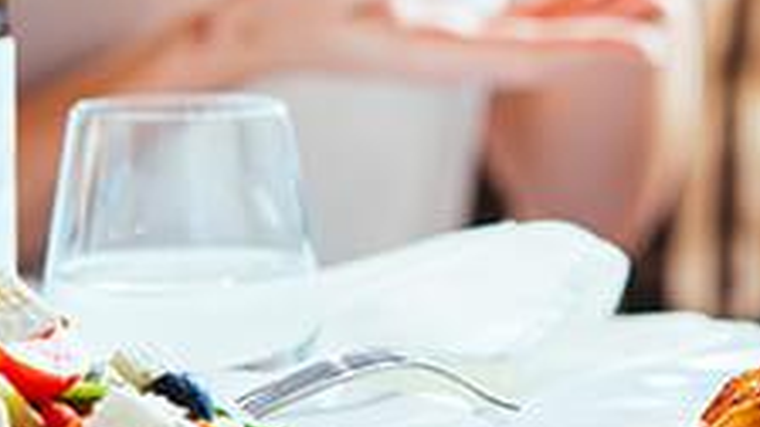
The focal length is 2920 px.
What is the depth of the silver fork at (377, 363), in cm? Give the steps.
Edges: (233, 404), (515, 401)
Physical size ≈ 9.4 cm
Size in the image = sqrt((515 - 233)^2 + (404 - 401)^2) = 282 px
Distance from the camera = focal length * physical size / size in the image = 2920 * 9.4 / 282 = 97.3 cm
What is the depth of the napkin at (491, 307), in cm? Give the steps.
Edges: (325, 271), (606, 337)
Physical size ≈ 11.7 cm
Size in the image = sqrt((606 - 325)^2 + (337 - 271)^2) = 289 px
Distance from the camera = focal length * physical size / size in the image = 2920 * 11.7 / 289 = 118.2 cm
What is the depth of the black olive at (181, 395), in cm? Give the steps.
Edges: (154, 375), (216, 413)
Physical size ≈ 2.1 cm
Size in the image = sqrt((216 - 154)^2 + (413 - 375)^2) = 73 px
Distance from the camera = focal length * physical size / size in the image = 2920 * 2.1 / 73 = 84.0 cm
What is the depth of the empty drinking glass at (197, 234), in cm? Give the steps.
Edges: (197, 94), (199, 375)
Physical size ≈ 10.3 cm
Size in the image = sqrt((199 - 197)^2 + (375 - 94)^2) = 281 px
Distance from the camera = focal length * physical size / size in the image = 2920 * 10.3 / 281 = 107.0 cm
